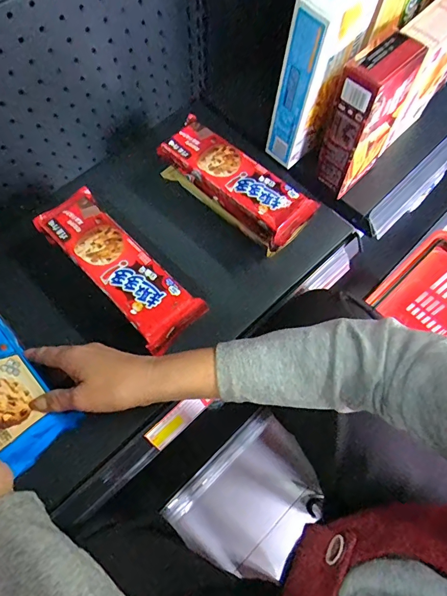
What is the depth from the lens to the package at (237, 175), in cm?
54.3
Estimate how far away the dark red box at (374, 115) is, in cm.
52.2
